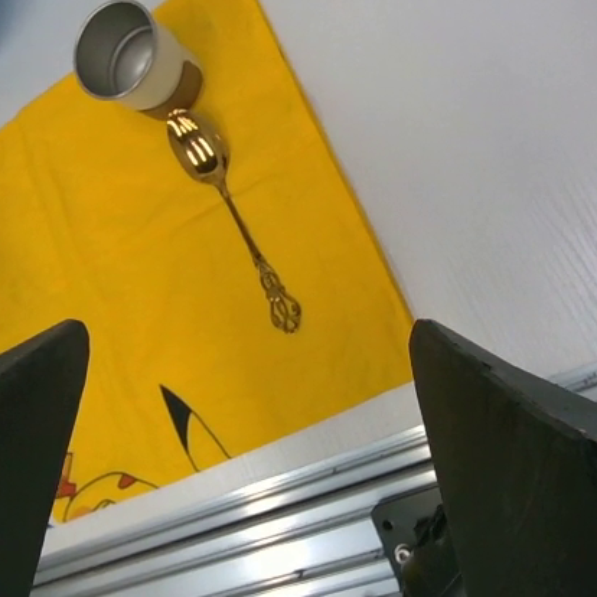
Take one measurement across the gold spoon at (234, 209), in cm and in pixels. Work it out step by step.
True size ≈ 19.6 cm
Opposite edges: (177, 110), (299, 321)
Size in pixels = sqrt((299 - 177)^2 + (321 - 110)^2) = 244 px
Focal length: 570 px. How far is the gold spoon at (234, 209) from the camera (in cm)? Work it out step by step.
Depth = focal length * true size / size in pixels = 570 * 19.6 / 244 = 45.8 cm
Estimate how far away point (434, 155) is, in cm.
40.0
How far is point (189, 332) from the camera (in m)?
0.473
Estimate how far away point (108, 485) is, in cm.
49.9
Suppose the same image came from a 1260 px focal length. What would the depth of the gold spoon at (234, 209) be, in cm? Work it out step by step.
Depth = focal length * true size / size in pixels = 1260 * 19.6 / 244 = 101.2 cm
